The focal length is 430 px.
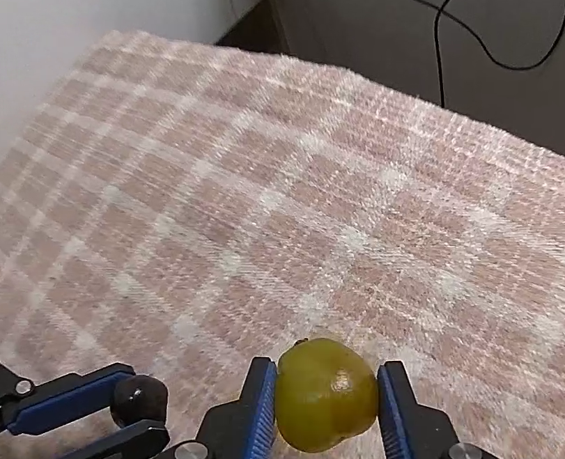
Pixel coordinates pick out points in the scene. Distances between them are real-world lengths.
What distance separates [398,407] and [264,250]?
0.124m

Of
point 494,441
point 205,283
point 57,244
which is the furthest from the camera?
point 57,244

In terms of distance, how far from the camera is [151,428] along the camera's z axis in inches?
5.36

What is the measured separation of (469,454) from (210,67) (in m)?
0.276

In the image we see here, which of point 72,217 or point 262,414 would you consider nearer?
point 262,414

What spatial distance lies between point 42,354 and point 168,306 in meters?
0.087

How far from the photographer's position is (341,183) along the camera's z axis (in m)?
0.214

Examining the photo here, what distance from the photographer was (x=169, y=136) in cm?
26.0

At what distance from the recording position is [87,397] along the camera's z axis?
5.89 inches

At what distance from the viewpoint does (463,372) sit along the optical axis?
0.158 meters

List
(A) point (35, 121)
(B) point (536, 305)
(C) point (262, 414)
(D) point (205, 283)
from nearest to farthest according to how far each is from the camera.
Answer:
(C) point (262, 414)
(B) point (536, 305)
(D) point (205, 283)
(A) point (35, 121)

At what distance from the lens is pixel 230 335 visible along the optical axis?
7.50 inches

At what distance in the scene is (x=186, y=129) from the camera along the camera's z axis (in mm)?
259

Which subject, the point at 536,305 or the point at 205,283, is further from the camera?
the point at 205,283

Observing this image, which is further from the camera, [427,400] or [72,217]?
[72,217]

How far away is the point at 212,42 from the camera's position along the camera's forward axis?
1.669ft

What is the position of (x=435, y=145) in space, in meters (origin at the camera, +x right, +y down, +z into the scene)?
(0.079, -0.045, 0.212)

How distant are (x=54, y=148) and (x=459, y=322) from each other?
29.4 cm

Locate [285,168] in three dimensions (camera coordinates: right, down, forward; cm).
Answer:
(0.2, -3.2, 22.6)

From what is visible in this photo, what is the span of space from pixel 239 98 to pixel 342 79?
0.064 metres

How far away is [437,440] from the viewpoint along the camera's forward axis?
0.079 metres

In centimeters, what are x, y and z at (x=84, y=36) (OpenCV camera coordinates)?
(-19.5, -19.0, 35.8)

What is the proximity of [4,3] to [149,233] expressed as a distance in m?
0.261
